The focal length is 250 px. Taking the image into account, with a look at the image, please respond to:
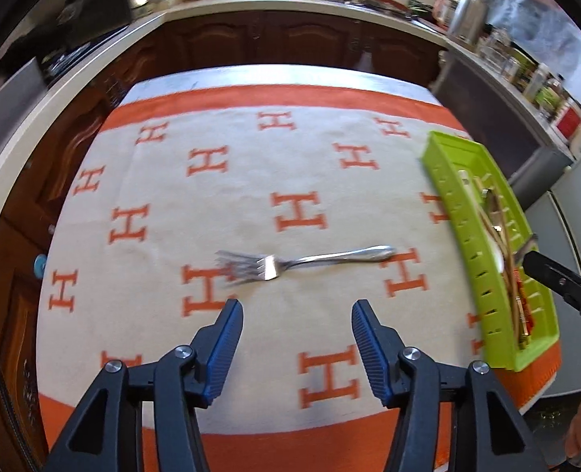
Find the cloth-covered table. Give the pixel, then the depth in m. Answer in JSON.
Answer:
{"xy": [255, 76], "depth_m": 0.382}

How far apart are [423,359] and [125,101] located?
0.54 metres

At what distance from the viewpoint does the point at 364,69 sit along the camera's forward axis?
786mm

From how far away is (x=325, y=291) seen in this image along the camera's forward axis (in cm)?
20.1

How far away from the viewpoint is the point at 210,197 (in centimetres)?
23.7

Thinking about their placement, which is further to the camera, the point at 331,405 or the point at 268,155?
the point at 268,155

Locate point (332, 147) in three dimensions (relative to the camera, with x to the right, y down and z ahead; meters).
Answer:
(0.052, -0.110, 0.288)

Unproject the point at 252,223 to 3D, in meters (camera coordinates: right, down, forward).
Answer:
(-0.035, -0.012, 0.227)

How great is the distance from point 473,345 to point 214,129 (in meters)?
0.40

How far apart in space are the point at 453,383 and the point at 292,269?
0.16 m

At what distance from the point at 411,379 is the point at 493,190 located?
1.127 feet

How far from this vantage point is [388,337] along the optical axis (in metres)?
0.09

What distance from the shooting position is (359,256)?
0.716 ft

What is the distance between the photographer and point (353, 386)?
0.16 metres

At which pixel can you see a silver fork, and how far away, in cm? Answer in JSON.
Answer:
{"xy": [295, 260], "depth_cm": 21.1}

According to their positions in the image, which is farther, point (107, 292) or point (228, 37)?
point (228, 37)

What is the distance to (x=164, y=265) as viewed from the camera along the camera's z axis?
0.653ft

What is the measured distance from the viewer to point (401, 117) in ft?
1.15

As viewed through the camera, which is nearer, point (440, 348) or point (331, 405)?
point (331, 405)
